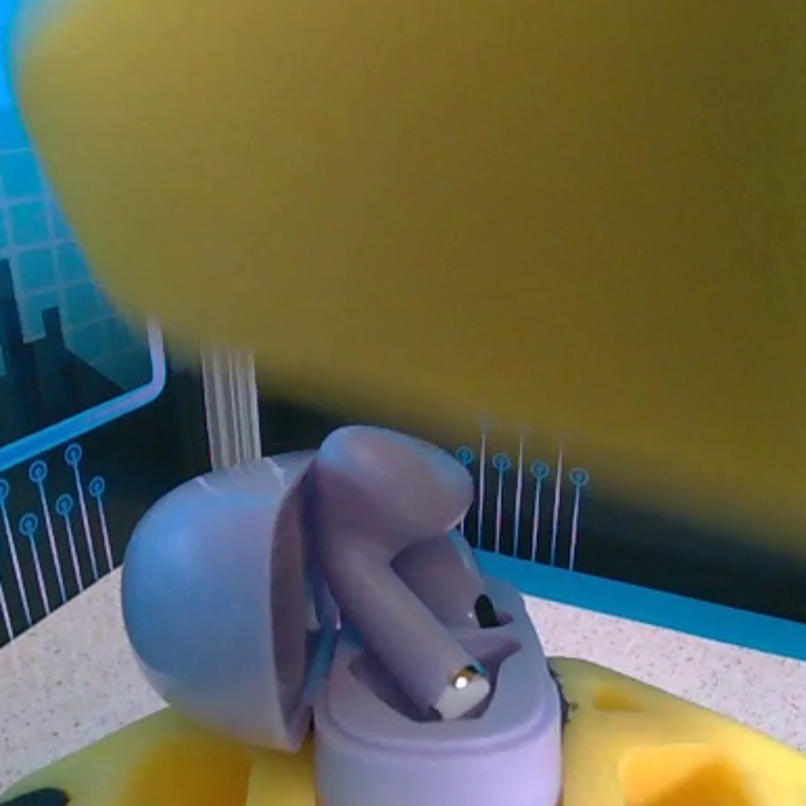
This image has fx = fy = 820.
Q1. Suppose the lilac earbud located at column 391, row 493 leans over sideways onto the lid. Which side of the lilac earbud located at column 391, row 493 should be propped, left or right, camera's view?
Options: left | right
A1. left

Q2. Stitching this image onto the left end of a panorama, would the lid sit nearer the stitch line than the far edge?
Options: no | yes
A2. no

